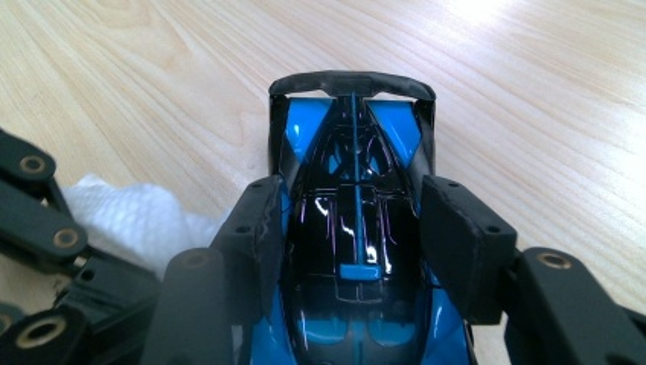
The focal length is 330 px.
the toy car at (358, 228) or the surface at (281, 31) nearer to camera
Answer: The toy car at (358, 228) is nearer the lens.
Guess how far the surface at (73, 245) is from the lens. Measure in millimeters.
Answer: It's about 86 millimeters away.
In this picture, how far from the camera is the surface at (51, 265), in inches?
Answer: Its depth is about 3.4 inches.
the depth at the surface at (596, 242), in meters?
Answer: The camera is 0.132 meters from the surface at (596, 242).
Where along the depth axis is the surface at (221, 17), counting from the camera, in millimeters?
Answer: About 229 millimeters from the camera.
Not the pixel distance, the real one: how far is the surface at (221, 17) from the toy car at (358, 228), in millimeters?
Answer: Straight line: 206 millimeters.
